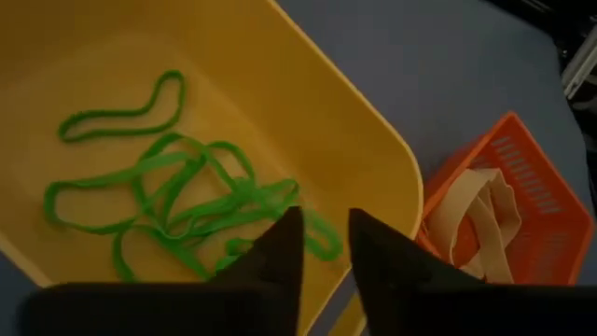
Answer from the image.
> The orange basket located at (522, 187) stays put; to reach it, must the yellow basket located at (308, 111) move farther from the camera or closer to it?
A. farther
B. closer
A.
> Select right or left: where is the orange basket located at (522, 187) relative to the yellow basket located at (308, 111) in the photo?
A. right
B. left
A.
> To reach the orange basket located at (522, 187), which vertical direction in the picture must the yellow basket located at (308, 111) travel?
A. up
B. down
B.
